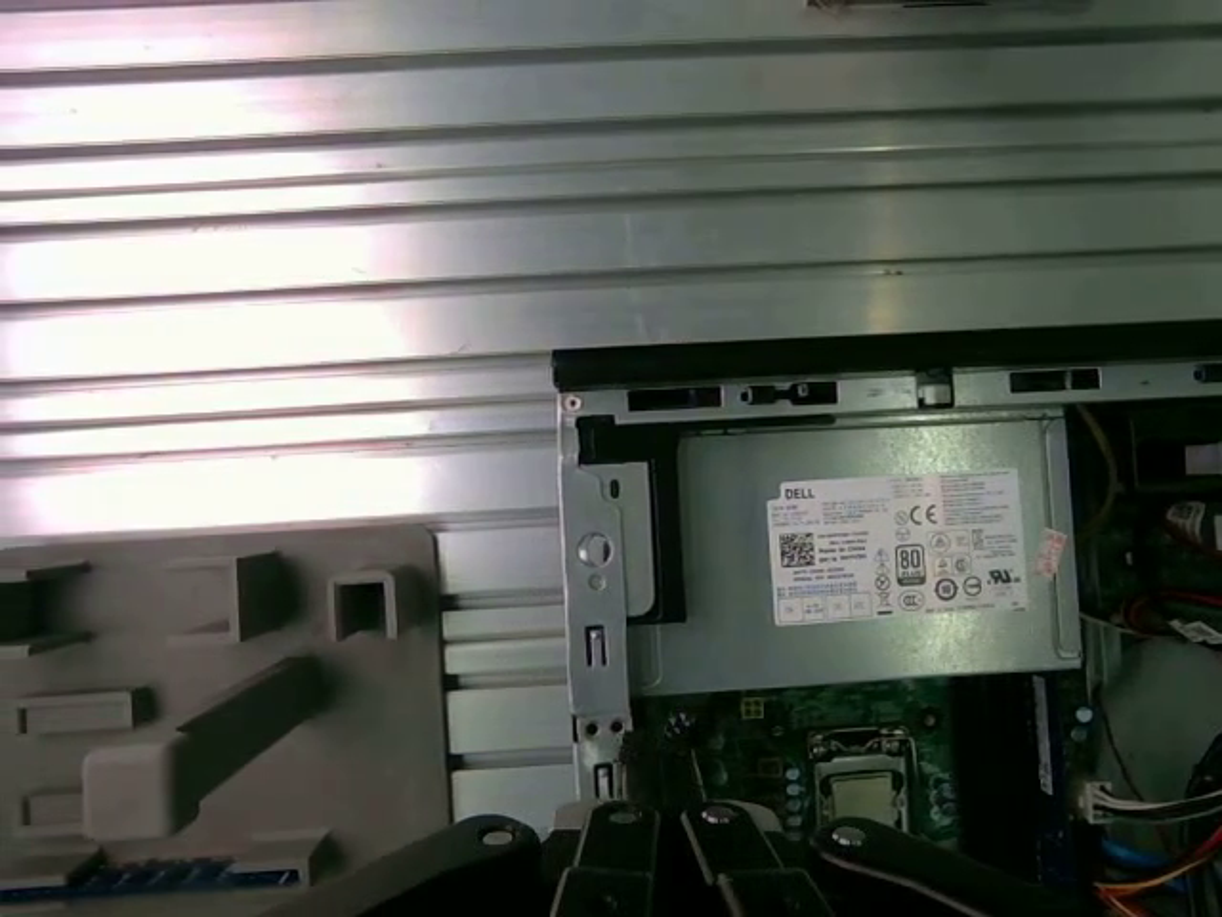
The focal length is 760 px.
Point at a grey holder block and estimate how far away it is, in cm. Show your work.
Pixel: (249, 583)
Opposite edges: (225, 557), (232, 643)
Size in pixels = √((232 − 225)² + (643 − 557)²) = 86 px
Real size ≈ 3.8 cm
Depth = focal length × real size ÷ size in pixels = 760 × 3.8 ÷ 86 = 33.6 cm
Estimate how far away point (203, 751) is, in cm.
25.6
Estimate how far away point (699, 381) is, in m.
0.216
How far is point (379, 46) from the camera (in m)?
0.387
